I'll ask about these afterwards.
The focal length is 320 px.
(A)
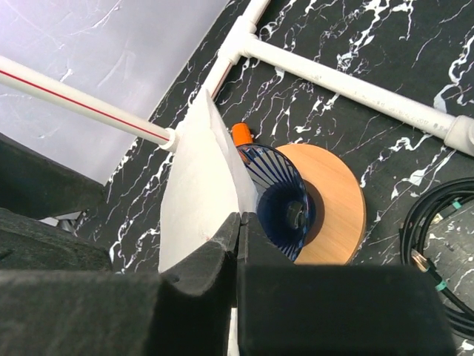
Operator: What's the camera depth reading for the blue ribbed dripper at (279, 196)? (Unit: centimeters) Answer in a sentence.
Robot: It's 27.9 centimeters away.
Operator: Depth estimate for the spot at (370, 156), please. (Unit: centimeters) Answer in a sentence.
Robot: The depth is 37.8 centimeters.
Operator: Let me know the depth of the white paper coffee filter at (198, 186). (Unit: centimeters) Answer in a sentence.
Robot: The camera is 14.6 centimeters from the white paper coffee filter at (198, 186).
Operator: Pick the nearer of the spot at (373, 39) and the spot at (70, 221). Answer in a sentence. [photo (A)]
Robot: Pretty sure it's the spot at (373, 39).
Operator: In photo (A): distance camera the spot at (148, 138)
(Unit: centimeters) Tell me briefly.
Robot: 46.7 centimeters, roughly.
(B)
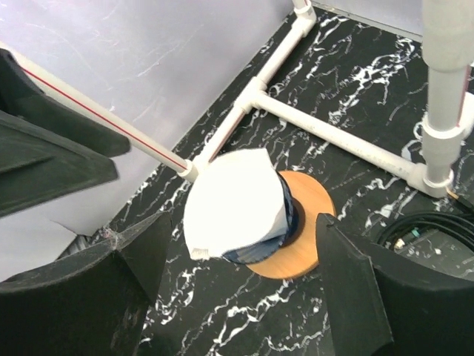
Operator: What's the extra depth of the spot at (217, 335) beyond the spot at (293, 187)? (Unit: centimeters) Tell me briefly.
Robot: Close to 13.2 centimeters.
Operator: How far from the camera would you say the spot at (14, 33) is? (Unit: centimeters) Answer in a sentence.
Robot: It's roughly 48.3 centimeters from the lens.
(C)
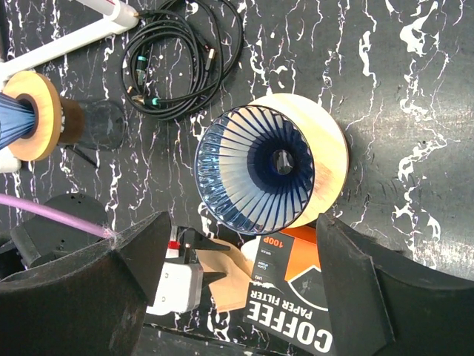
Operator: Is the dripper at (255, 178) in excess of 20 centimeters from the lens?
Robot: Yes
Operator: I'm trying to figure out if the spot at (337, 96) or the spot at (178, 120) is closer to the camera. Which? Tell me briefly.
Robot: Going with the spot at (337, 96).
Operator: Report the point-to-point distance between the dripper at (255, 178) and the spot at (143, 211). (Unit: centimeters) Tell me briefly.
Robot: Looks like 31.7 centimeters.
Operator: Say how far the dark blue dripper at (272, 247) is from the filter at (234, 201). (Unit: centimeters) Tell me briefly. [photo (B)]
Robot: Best guess: 5.8 centimeters.
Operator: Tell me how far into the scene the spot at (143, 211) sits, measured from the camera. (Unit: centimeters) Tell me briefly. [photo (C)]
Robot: About 55.5 centimeters.
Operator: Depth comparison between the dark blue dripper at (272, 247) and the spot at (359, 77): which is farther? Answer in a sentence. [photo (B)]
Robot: The spot at (359, 77) is the farther one.
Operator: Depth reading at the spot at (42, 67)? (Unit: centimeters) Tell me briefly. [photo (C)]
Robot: About 65.2 centimeters.
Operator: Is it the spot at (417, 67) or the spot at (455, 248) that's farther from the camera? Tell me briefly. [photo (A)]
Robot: Looks like the spot at (417, 67).
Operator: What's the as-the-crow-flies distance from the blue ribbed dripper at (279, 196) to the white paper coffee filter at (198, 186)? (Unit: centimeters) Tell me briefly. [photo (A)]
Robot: Estimated: 14.4 centimeters.
